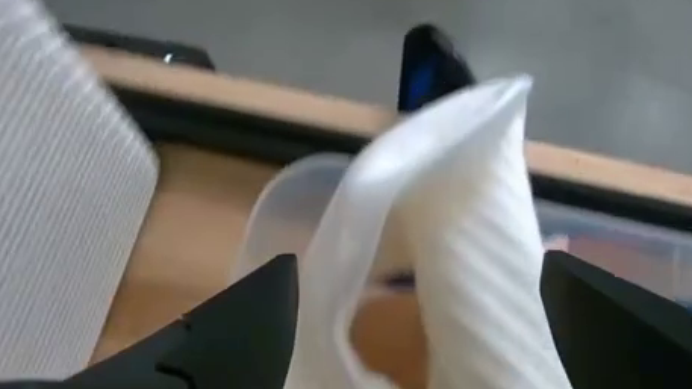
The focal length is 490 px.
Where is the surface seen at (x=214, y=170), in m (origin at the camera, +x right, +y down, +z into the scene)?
(-0.065, -0.012, 0.251)

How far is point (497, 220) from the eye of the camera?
187 millimetres

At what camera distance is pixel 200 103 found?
24.7 centimetres

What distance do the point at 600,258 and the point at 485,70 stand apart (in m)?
1.110

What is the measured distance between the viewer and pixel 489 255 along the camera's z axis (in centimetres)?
18.5

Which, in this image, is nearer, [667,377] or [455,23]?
[667,377]

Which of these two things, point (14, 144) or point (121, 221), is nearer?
point (14, 144)

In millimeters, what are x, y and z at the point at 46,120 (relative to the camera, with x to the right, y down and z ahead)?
(-98, -24, 167)

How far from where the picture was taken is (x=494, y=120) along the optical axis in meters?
0.189

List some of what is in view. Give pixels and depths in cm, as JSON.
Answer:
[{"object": "white ribbed cloth", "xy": [476, 323], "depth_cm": 18.0}]

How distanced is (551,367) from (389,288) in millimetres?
76

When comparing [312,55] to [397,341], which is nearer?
[397,341]

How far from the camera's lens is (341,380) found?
0.187m

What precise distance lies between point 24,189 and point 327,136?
0.125 m

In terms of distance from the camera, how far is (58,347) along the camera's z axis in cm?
20.1

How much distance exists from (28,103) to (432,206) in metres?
0.141

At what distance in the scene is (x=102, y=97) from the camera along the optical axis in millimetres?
194

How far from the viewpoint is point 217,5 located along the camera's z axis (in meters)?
1.322
